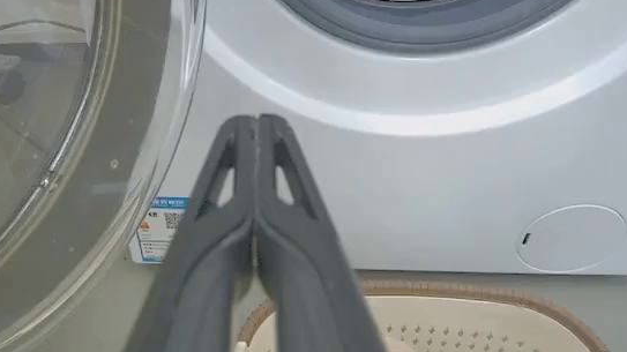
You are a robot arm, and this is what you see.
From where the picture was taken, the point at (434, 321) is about fifty-four centimetres away.
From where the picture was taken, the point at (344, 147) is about fifty-six centimetres away.
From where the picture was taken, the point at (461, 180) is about fifty-nine centimetres away.
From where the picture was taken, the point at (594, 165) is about fifty-eight centimetres away.
